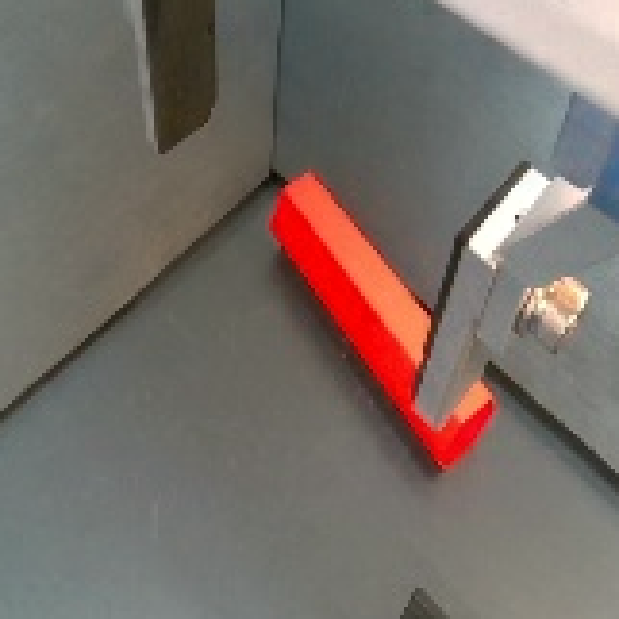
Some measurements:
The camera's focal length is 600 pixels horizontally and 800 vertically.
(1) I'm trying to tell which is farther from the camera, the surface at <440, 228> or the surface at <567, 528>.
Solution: the surface at <440, 228>
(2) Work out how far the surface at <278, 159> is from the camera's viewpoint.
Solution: 40.9 centimeters
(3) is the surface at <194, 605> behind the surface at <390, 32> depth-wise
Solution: no
